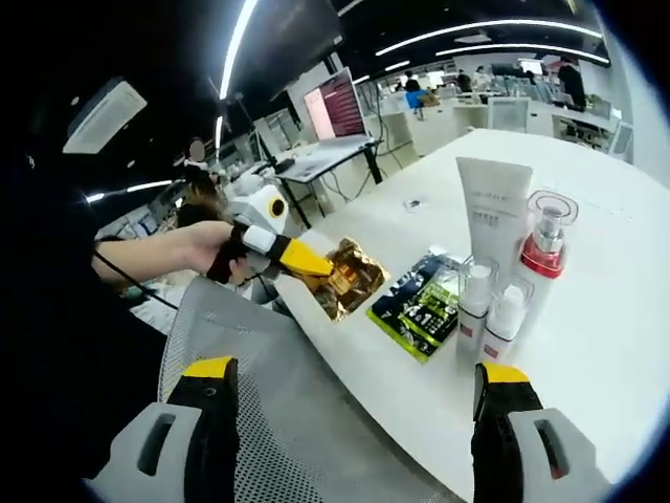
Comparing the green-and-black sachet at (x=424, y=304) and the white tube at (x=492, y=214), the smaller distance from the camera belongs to the white tube.
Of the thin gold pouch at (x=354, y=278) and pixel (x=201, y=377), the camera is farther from the thin gold pouch at (x=354, y=278).
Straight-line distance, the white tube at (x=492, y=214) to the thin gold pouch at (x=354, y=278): 12.8 cm.
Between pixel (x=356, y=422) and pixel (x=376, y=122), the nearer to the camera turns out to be pixel (x=356, y=422).
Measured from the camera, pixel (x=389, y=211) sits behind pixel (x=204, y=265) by 24.9 cm.
